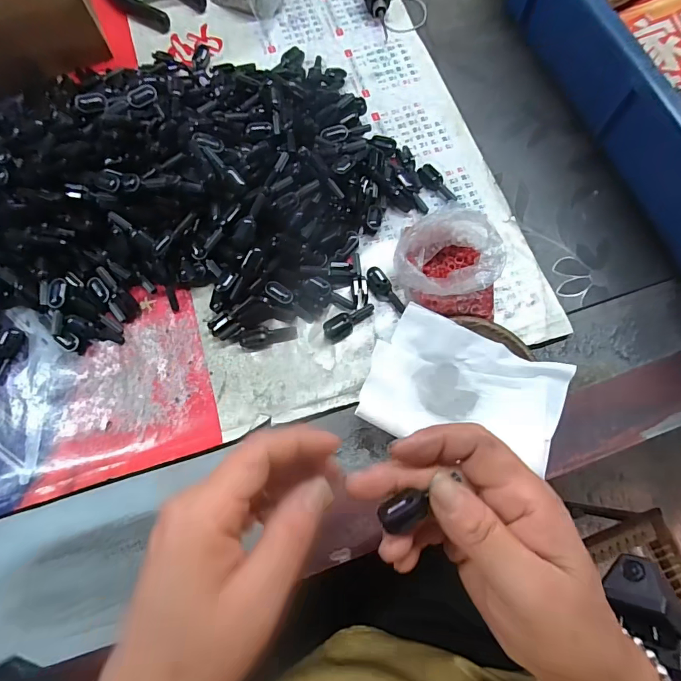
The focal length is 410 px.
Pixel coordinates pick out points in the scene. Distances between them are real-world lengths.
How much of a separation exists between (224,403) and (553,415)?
23.1 centimetres

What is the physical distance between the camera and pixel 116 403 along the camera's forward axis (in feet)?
0.988

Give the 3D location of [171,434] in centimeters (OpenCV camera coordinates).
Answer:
(-12.1, 6.7, 29.3)

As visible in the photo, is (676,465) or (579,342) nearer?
(579,342)

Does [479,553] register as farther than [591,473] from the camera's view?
No

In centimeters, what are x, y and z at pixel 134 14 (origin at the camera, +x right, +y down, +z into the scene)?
(-20.9, -33.0, 41.4)

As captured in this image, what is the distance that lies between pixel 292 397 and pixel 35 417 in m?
0.189

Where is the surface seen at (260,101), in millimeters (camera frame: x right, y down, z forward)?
(-70, -209, 356)

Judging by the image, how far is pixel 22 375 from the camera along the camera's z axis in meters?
0.310

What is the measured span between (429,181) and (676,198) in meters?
0.187

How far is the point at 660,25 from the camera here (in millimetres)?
415

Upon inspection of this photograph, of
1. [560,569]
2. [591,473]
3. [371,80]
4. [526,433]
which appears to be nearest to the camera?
[560,569]

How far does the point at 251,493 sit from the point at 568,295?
0.287 meters

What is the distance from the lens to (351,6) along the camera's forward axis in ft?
1.389

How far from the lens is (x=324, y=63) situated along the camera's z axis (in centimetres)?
40.1

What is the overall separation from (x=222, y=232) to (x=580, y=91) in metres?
0.343

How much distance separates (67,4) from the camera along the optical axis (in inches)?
13.72

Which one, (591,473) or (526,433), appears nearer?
(526,433)

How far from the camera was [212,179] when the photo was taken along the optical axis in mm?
297

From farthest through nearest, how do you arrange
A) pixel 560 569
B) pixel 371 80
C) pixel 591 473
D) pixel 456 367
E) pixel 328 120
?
1. pixel 591 473
2. pixel 371 80
3. pixel 328 120
4. pixel 456 367
5. pixel 560 569

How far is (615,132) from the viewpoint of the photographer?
1.122 ft

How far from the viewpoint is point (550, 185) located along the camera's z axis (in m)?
0.361

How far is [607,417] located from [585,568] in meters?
0.157
